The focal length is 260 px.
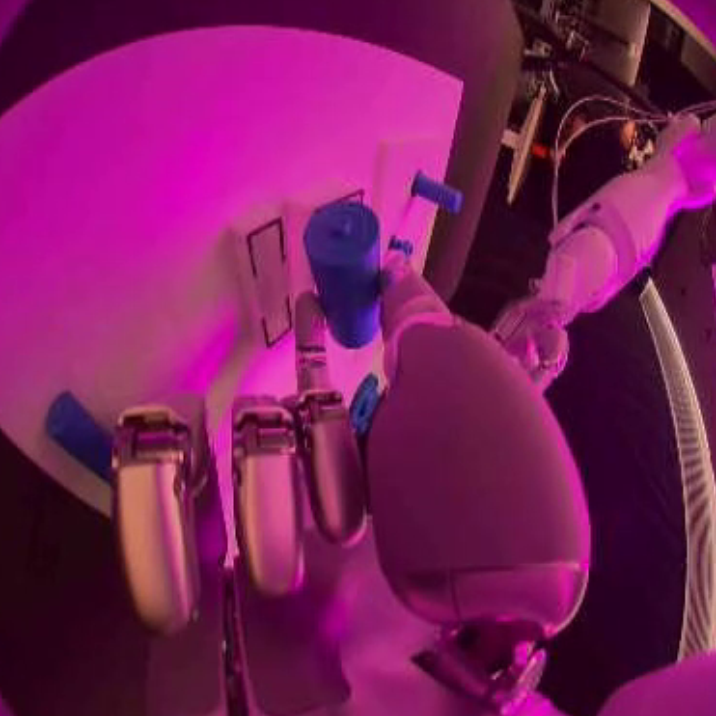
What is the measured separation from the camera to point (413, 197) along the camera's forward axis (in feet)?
0.746

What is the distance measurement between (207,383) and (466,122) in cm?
37.6

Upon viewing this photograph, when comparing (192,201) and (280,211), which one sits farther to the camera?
(280,211)

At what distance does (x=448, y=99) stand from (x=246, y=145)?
0.745ft

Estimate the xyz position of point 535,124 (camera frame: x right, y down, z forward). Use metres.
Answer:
(0.970, -1.054, 1.015)

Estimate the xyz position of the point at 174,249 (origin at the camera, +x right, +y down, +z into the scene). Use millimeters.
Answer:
(-73, -35, 85)

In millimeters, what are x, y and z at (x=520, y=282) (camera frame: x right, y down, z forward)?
(995, -381, 1387)

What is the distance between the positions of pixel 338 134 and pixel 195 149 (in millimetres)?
82

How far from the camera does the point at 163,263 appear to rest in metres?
0.083

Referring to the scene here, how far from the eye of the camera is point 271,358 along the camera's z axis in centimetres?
16.5

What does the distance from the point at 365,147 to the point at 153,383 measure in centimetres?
16.3

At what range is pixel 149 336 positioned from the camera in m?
0.088

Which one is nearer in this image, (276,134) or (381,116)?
(276,134)

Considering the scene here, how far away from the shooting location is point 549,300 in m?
0.285

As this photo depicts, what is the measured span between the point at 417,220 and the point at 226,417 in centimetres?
23.8

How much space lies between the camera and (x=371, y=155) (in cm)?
15.8

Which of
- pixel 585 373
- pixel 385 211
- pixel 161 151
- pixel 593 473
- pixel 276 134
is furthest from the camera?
pixel 585 373

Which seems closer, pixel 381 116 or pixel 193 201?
pixel 193 201

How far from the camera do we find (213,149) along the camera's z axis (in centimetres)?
8.0

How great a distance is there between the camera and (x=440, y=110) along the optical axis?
205mm

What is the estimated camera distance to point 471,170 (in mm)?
382

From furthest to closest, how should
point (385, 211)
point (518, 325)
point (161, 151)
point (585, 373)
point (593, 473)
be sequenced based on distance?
point (585, 373) → point (593, 473) → point (518, 325) → point (385, 211) → point (161, 151)
